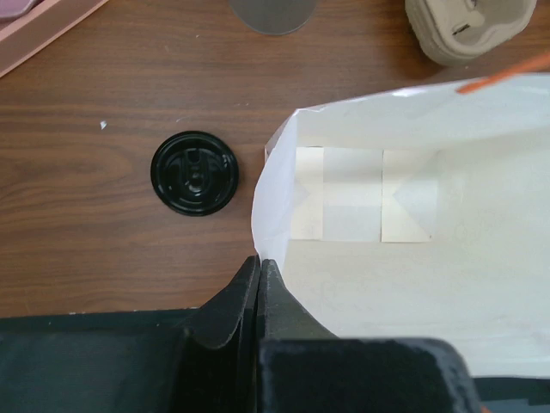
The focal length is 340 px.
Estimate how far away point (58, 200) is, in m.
0.37
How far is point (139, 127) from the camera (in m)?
0.37
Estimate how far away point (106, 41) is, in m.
0.36
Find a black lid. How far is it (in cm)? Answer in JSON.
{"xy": [193, 167], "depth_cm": 36.2}
